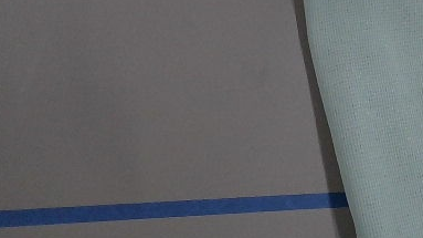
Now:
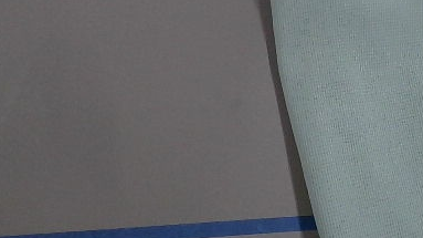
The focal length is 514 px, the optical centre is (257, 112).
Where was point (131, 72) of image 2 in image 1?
[155, 41]
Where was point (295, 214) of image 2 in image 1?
[325, 190]
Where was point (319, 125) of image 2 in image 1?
[351, 98]
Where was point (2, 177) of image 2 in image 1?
[23, 148]
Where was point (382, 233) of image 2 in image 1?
[417, 211]
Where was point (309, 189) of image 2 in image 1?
[340, 165]
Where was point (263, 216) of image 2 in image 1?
[292, 192]
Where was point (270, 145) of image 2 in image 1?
[299, 118]
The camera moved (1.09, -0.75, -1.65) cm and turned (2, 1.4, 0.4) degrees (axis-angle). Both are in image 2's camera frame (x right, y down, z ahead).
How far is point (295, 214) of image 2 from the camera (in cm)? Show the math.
In image 1: (325, 190)
Lens distortion: small
With the camera's turn undone = (325, 190) rotated by (-2, -1.4, -0.4) degrees = (313, 208)
Parallax in x = 313 − 295 = 18 px
Pixels from centre = 313 − 257 = 56 px
Depth = (focal length × move right − pixels from centre × move ahead) ÷ parallax = (514 × 1.09 − 56 × (-1.65)) ÷ 18 = (560.26 − (-92.4)) ÷ 18 = 652.66 ÷ 18 = 36.3 cm
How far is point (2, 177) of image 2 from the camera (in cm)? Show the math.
In image 1: (23, 148)
Lens distortion: small
With the camera's turn undone = (23, 148) rotated by (-2, -1.4, -0.4) degrees = (7, 168)
Parallax in y = 168 − 177 = -9 px, too small to triangulate
Depth by eye ≈ 33.3 cm
